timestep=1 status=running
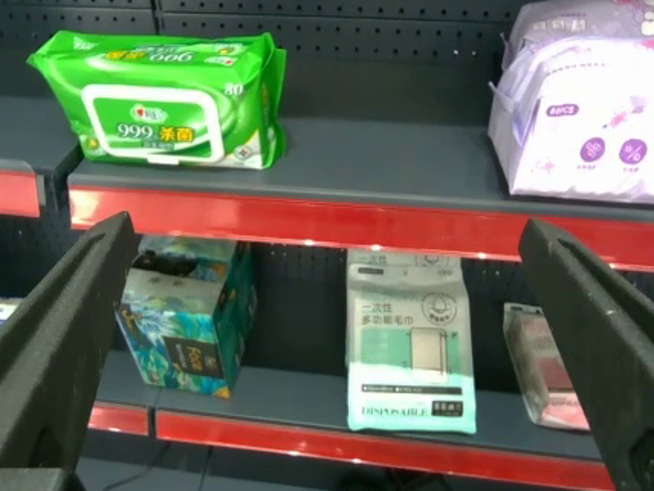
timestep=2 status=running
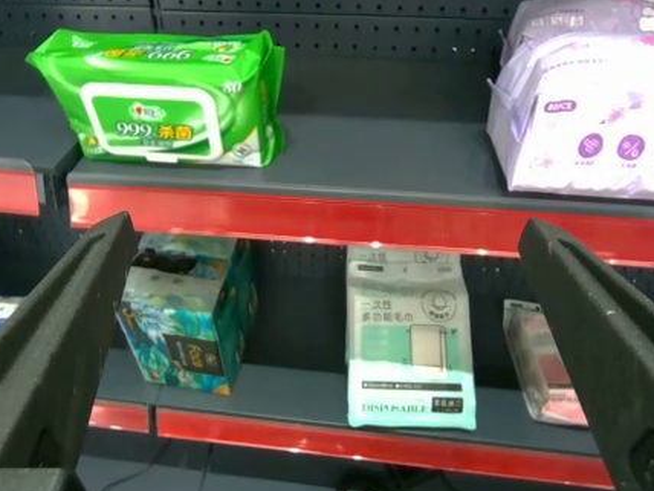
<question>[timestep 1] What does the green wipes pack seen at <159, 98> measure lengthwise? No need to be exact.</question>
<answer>19 cm</answer>
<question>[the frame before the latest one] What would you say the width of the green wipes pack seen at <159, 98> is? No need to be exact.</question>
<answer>11 cm</answer>
